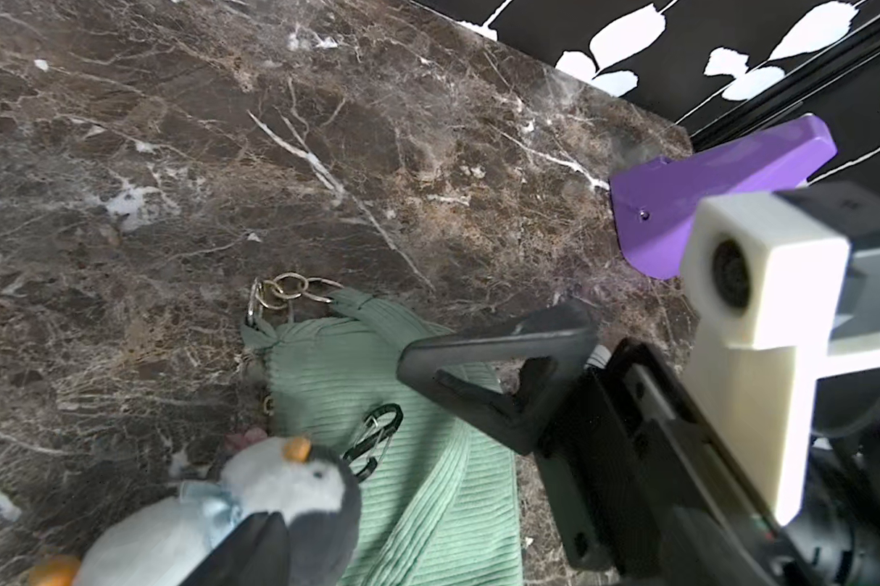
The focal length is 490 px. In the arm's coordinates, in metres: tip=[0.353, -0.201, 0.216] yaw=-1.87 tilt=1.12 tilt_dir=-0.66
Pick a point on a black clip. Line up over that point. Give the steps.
Black clip: pixel (373, 442)
Going straight down, the gripper lands at: (229, 551)
Error right in the picture ≈ 0.057 m
Error up in the picture ≈ 0.049 m
Picture right, in the arm's axes = (cos(yaw), sin(yaw)) = (cos(-1.87), sin(-1.87)) = (-0.295, -0.956)
Picture up, in the arm's axes = (-sin(yaw), cos(yaw)) = (0.956, -0.295)
Move = error right × picture right + error up × picture up = 0.057 × (-0.295, -0.956) + 0.049 × (0.956, -0.295) = (0.030, -0.069) m
Target = tip + move = (0.353, -0.201) + (0.030, -0.069) = (0.383, -0.270) m
Distance to move = √(0.030² + (-0.069)²) = 0.075 m
Lined up to begin with (within 0.02 m)? 0.075 ≥ 0.02, so no
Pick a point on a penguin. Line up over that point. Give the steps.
Penguin: pixel (291, 479)
Going straight down, the gripper lands at: (229, 551)
Error right in the picture ≈ 0.000 m
Error up in the picture ≈ 0.022 m
Picture right, in the arm's axes = (cos(yaw), sin(yaw)) = (cos(-1.87), sin(-1.87)) = (-0.295, -0.956)
Picture up, in the arm's axes = (-sin(yaw), cos(yaw)) = (0.956, -0.295)
Move = error right × picture right + error up × picture up = 0.000 × (-0.295, -0.956) + 0.022 × (0.956, -0.295) = (0.021, -0.006) m
Target = tip + move = (0.353, -0.201) + (0.021, -0.006) = (0.374, -0.207) m
Distance to move = √(0.021² + (-0.006)²) = 0.022 m
Lined up to begin with (within 0.02 m)? 0.022 ≥ 0.02, so no
